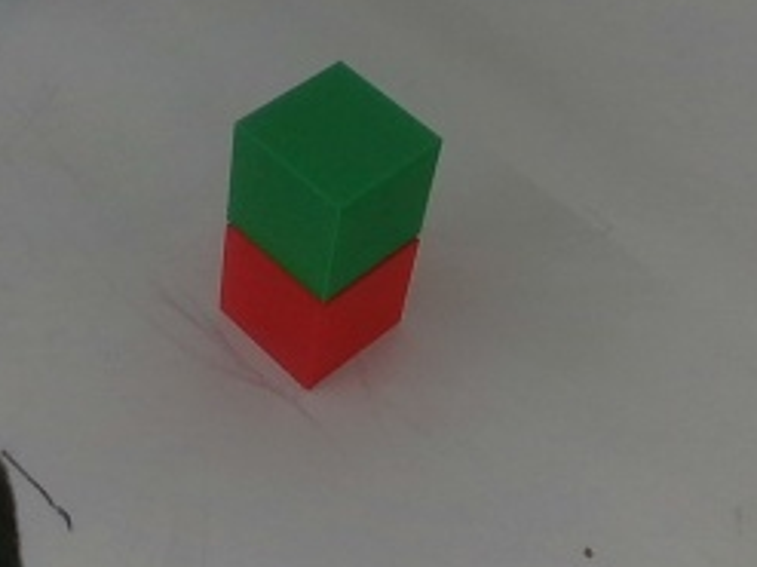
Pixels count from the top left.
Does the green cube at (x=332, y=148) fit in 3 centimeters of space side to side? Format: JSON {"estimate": false}
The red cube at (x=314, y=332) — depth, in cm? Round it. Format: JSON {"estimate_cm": 49}
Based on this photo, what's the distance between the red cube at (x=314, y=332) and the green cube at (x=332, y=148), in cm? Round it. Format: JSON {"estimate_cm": 7}
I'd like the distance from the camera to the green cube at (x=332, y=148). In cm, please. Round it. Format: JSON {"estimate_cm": 45}
